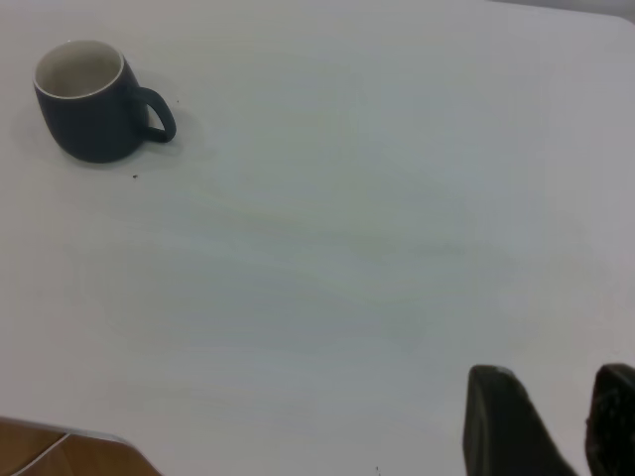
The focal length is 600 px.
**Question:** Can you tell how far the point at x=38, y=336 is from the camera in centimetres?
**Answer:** It's about 49.1 cm away.

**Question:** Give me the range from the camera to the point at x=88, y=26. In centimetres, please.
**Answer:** 68.1 cm or so.

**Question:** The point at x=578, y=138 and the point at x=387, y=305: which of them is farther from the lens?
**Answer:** The point at x=578, y=138.

